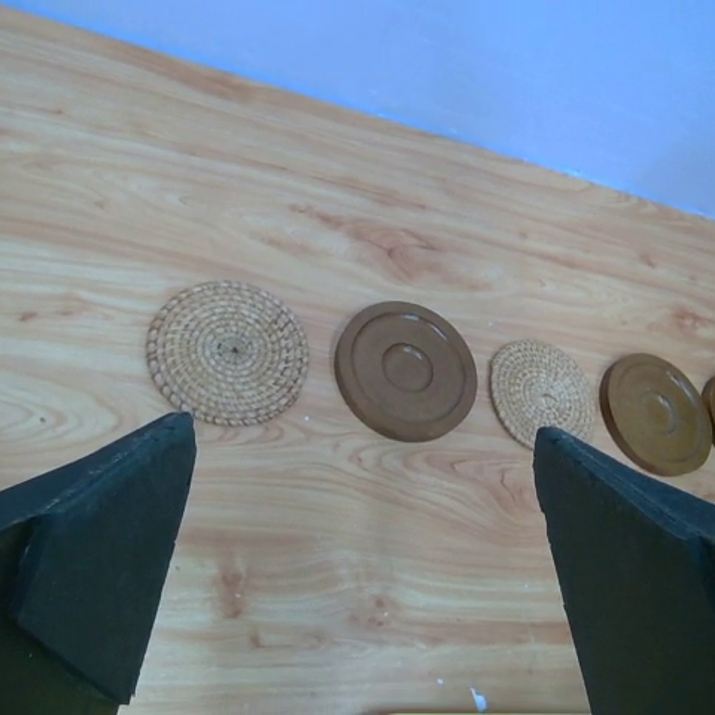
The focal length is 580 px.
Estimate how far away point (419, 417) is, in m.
0.414
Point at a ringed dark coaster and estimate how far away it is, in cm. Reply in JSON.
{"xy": [651, 408], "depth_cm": 49.7}
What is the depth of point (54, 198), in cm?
40.1
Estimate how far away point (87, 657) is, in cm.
9.4
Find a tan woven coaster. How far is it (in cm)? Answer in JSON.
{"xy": [228, 353], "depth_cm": 39.2}
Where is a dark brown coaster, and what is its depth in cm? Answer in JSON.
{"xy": [407, 379], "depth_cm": 42.7}
